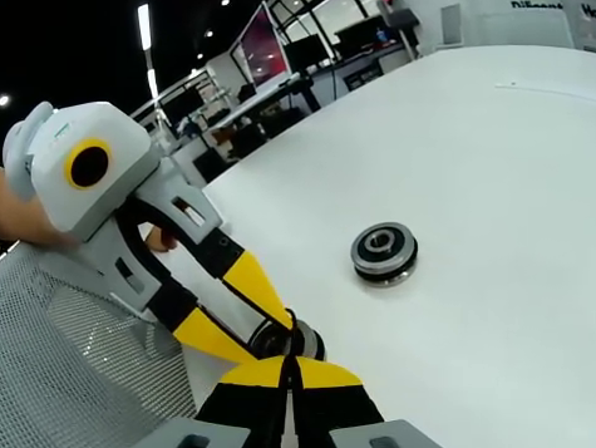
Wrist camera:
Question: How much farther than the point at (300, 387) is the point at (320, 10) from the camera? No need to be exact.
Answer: The gap is 322 centimetres.

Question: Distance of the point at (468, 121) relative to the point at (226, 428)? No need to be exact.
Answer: Around 37 centimetres, point to point.

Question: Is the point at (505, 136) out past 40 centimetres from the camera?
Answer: Nope

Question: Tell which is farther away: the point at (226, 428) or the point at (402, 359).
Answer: The point at (402, 359), I'd say.

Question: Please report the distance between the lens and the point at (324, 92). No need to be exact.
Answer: Somewhere near 195 centimetres.

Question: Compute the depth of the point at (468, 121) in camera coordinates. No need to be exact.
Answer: About 27 centimetres from the camera.

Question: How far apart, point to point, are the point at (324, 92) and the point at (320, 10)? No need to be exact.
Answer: 279 centimetres or so.

